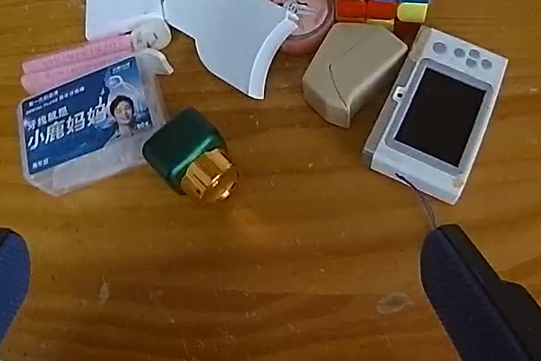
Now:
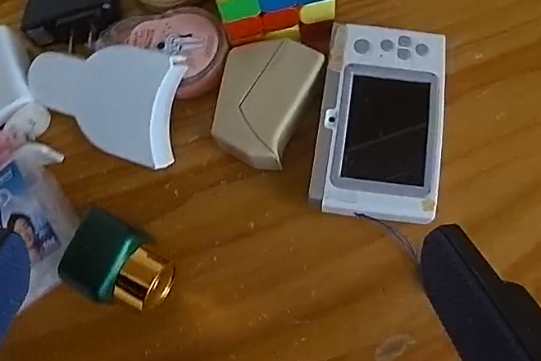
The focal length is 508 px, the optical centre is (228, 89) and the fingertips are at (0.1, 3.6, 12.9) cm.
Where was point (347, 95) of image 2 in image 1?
[417, 80]
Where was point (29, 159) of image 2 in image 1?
[146, 61]
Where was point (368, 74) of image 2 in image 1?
[438, 70]
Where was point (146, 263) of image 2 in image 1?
[216, 161]
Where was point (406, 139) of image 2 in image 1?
[454, 128]
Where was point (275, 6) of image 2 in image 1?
out of view
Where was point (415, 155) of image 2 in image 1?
[457, 143]
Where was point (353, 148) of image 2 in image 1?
[410, 123]
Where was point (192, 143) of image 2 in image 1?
[282, 89]
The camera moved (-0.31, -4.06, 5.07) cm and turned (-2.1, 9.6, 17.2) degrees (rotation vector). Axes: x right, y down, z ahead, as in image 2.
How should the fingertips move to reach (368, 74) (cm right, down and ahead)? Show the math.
Match in image 1: (438, 70)
Lens distortion: too large to triangulate
Depth by eye ≈ 22.6 cm
Right of the camera ≈ 6.4 cm
Down from the camera ≈ -0.7 cm
Offset = (right, down, depth) - fingertips = (6.4, -0.7, 22.6) - (0.1, 3.6, 12.9) = (6.3, -4.3, 9.7) cm
Between the fingers? no
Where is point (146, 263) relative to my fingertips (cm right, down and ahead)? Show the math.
Match in image 1: (216, 161)
Lens distortion: too large to triangulate
Depth by eye ≈ 20.3 cm
Right of the camera ≈ -3.4 cm
Down from the camera ≈ 7.3 cm
Offset = (right, down, depth) - fingertips = (-3.4, 7.3, 20.3) - (0.1, 3.6, 12.9) = (-3.5, 3.7, 7.4) cm
Between the fingers? no
